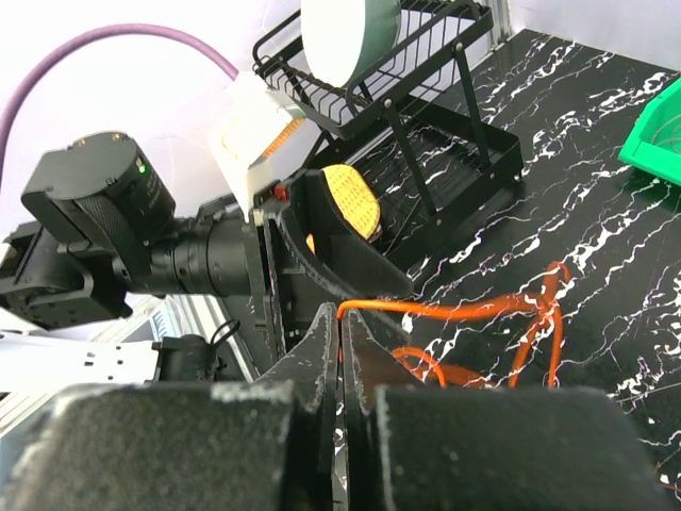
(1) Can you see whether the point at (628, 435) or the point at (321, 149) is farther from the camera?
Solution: The point at (321, 149).
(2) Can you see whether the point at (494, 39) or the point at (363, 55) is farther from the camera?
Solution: The point at (494, 39).
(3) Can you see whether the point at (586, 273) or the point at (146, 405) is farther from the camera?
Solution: The point at (586, 273).
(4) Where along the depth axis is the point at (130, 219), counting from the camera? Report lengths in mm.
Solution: 243 mm.
